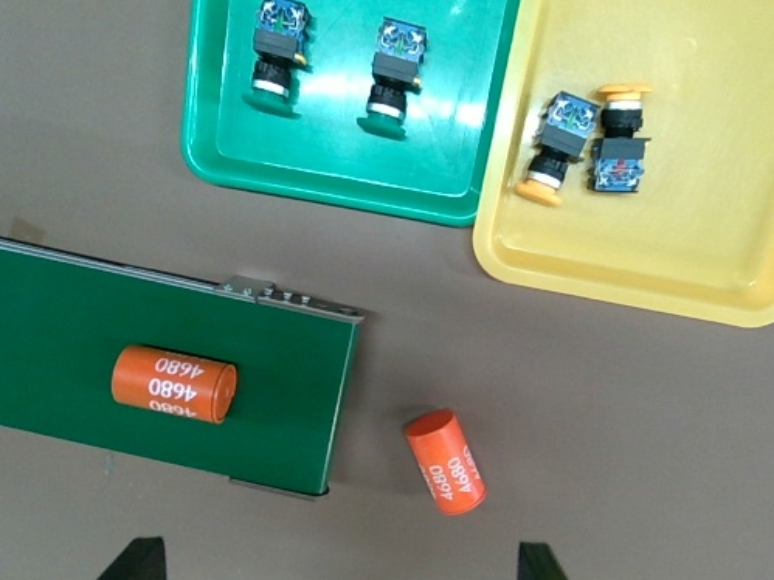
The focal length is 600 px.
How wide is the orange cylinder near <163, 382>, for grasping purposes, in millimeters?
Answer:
44 millimeters
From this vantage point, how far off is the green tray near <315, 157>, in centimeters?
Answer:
49.0 centimeters
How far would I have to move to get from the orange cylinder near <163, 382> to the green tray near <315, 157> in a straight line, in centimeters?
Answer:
21.5 centimeters
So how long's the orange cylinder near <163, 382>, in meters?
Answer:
0.089 meters
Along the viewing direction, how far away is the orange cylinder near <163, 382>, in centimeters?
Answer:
44.7 centimeters
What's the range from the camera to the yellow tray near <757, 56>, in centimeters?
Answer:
44.9 centimeters
